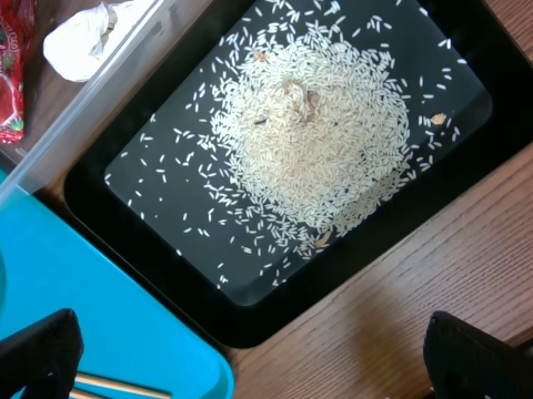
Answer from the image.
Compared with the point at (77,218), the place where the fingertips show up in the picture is lower.
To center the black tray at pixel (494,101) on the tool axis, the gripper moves 0.164 m right and 0.030 m up.
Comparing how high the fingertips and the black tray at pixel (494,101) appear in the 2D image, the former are lower.
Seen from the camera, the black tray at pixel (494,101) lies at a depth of 0.242 m.
